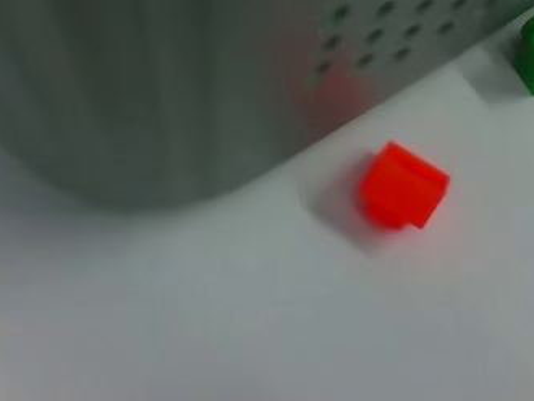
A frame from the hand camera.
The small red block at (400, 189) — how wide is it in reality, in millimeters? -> 15
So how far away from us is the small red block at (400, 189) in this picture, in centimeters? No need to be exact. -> 20
